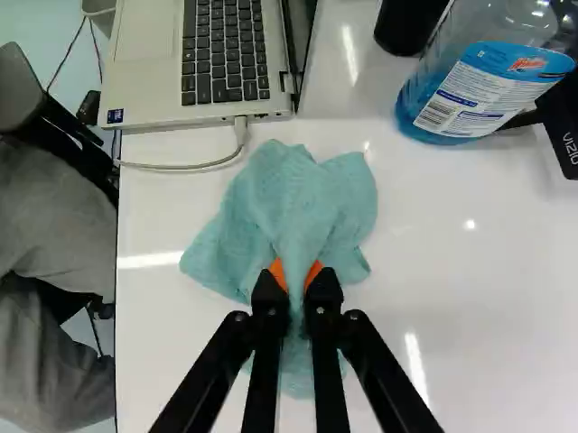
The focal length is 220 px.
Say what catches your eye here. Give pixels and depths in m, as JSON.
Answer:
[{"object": "green towel", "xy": [298, 198], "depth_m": 0.158}, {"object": "table", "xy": [469, 307], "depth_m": 0.213}, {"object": "laptop", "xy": [154, 81], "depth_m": 0.249}]

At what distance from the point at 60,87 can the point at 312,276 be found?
6.030 ft

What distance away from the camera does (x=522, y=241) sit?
228 mm

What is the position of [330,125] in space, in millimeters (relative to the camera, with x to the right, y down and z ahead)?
(42, -118, 256)

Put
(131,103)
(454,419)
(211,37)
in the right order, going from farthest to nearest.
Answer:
(211,37) → (131,103) → (454,419)

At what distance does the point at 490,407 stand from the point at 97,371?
692mm

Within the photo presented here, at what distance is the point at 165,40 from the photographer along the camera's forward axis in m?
0.260

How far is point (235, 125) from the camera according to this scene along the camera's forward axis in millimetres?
242

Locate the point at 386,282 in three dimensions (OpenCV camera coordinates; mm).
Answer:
(92, 58, 217)

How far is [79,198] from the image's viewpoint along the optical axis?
0.425 meters

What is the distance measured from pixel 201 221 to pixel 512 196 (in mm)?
347

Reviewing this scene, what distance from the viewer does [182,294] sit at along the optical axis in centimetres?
21.0

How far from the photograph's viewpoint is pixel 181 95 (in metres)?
0.245

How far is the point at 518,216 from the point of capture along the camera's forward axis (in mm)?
234

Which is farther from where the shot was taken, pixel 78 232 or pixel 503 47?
pixel 78 232

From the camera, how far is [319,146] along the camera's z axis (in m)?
0.249

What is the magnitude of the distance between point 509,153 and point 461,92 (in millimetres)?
136

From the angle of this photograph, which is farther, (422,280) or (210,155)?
(210,155)
